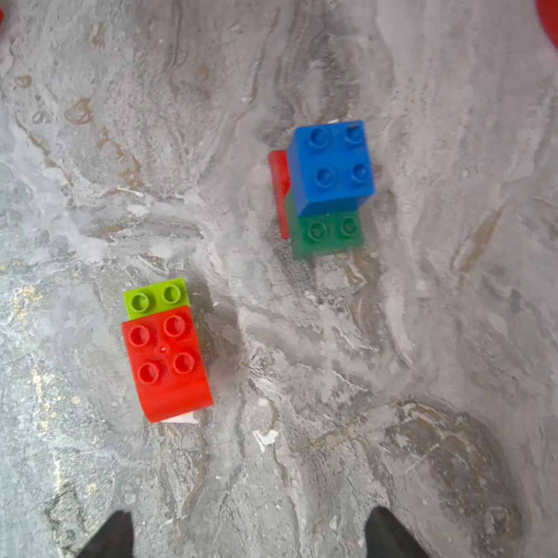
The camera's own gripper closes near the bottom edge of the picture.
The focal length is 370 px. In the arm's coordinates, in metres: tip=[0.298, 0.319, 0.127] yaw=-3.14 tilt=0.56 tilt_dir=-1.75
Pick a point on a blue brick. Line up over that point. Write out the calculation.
Blue brick: at (331, 170)
Spot straight below the gripper: (232, 437)
Offset right in the picture ≈ 0.037 m
Offset up in the picture ≈ 0.117 m
Picture right, in the arm's axes = (cos(yaw), sin(yaw)) = (cos(-3.14), sin(-3.14)) = (-1.000, -0.002)
Picture up, in the arm's axes = (-sin(yaw), cos(yaw)) = (0.002, -1.000)
Move = offset right × picture right + offset up × picture up = 0.037 × (-1.000, -0.002) + 0.117 × (0.002, -1.000) = (-0.037, -0.117) m
Goal = tip + move = (0.298, 0.319) + (-0.037, -0.117) = (0.261, 0.202) m
Distance to move = √((-0.037)² + (-0.117)²) = 0.123 m
Lined up before the move (within 0.02 m)? 0.123 ≥ 0.02, so no
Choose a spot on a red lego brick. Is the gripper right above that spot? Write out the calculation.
Red lego brick: at (162, 345)
Spot straight below the gripper: (232, 437)
Offset right in the picture ≈ -0.035 m
Offset up in the picture ≈ 0.046 m
Picture right, in the arm's axes = (cos(yaw), sin(yaw)) = (cos(-3.14), sin(-3.14)) = (-1.000, -0.002)
Picture up, in the arm's axes = (-sin(yaw), cos(yaw)) = (0.002, -1.000)
Move = offset right × picture right + offset up × picture up = -0.035 × (-1.000, -0.002) + 0.046 × (0.002, -1.000) = (0.035, -0.046) m
Goal = tip + move = (0.298, 0.319) + (0.035, -0.046) = (0.333, 0.273) m
Distance to move = √(0.035² + (-0.046)²) = 0.058 m
Lined up (within 0.02 m)? 0.058 ≥ 0.02, so no
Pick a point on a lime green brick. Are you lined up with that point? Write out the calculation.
Lime green brick: at (159, 297)
Spot straight below the gripper: (232, 437)
Offset right in the picture ≈ -0.039 m
Offset up in the picture ≈ 0.069 m
Picture right, in the arm's axes = (cos(yaw), sin(yaw)) = (cos(-3.14), sin(-3.14)) = (-1.000, -0.002)
Picture up, in the arm's axes = (-sin(yaw), cos(yaw)) = (0.002, -1.000)
Move = offset right × picture right + offset up × picture up = -0.039 × (-1.000, -0.002) + 0.069 × (0.002, -1.000) = (0.039, -0.069) m
Goal = tip + move = (0.298, 0.319) + (0.039, -0.069) = (0.337, 0.250) m
Distance to move = √(0.039² + (-0.069)²) = 0.079 m
Lined up (within 0.02 m)? 0.079 ≥ 0.02, so no
